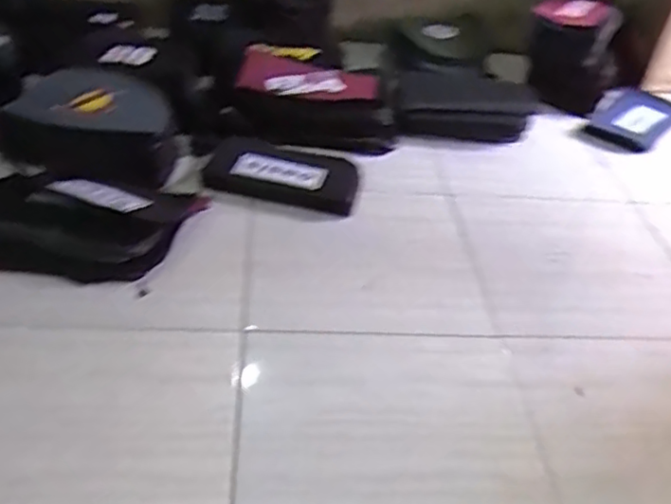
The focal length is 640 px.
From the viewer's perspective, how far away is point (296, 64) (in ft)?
4.885

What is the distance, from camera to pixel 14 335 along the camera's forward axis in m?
0.941

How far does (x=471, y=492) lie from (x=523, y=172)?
2.603 feet

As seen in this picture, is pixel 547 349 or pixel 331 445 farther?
pixel 547 349

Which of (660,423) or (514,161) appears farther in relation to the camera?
(514,161)

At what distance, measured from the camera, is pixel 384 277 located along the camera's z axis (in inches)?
42.72

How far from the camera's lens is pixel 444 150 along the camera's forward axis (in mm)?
1438

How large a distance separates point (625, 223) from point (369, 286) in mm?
589

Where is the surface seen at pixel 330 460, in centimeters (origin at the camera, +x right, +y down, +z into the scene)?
(-0.7, 26.8, 82.3)

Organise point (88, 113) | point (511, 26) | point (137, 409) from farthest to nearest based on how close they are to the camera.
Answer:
1. point (511, 26)
2. point (88, 113)
3. point (137, 409)

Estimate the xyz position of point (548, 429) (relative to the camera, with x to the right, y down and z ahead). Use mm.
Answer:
(291, 243, 878)

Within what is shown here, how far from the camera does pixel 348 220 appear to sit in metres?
1.199

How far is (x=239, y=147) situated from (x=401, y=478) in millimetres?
738

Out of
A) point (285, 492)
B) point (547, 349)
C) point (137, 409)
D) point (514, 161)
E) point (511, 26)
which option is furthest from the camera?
point (511, 26)

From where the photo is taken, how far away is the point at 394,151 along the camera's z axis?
140.1 centimetres

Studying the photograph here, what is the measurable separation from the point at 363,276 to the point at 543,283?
0.330 meters

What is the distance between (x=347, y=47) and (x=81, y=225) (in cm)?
78.3

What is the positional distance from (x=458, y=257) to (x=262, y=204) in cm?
37.7

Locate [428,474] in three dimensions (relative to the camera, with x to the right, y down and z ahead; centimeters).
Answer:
(11.9, 28.4, 82.0)

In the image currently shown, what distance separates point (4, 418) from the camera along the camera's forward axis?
0.828 metres

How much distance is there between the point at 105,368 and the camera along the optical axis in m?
0.897

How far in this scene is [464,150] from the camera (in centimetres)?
144.9

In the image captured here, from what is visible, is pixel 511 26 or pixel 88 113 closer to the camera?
pixel 88 113
